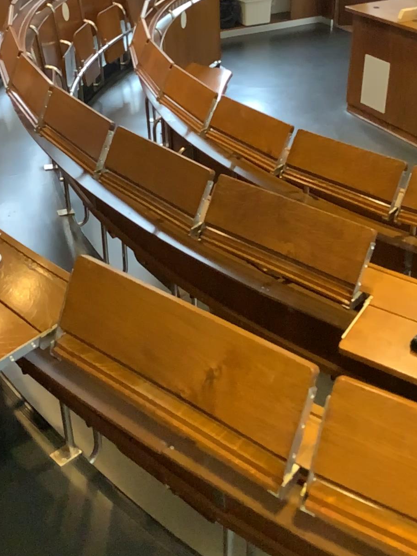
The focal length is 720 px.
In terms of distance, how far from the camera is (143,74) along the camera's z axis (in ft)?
13.5

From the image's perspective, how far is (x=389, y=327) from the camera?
1882 millimetres

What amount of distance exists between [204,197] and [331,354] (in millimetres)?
623

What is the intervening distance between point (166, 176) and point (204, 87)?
4.20ft

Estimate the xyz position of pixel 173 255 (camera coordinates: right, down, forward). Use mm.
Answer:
(-137, -89, 2864)

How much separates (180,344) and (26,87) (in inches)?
95.1

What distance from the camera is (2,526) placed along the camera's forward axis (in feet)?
6.72

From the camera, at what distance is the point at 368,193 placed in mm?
2824

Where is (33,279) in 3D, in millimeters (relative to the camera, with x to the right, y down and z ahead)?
(-407, 4, 1680)

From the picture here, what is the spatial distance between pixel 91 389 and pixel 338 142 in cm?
177

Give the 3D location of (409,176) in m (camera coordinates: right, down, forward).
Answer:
(0.75, -0.38, 2.68)

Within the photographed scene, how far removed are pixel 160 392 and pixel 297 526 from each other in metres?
0.33

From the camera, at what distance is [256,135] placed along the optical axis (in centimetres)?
322

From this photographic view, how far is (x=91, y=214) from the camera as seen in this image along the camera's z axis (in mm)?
3436

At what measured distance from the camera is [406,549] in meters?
1.11

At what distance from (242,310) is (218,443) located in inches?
53.8

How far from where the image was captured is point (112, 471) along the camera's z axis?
242cm

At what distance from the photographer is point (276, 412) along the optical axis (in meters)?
1.20
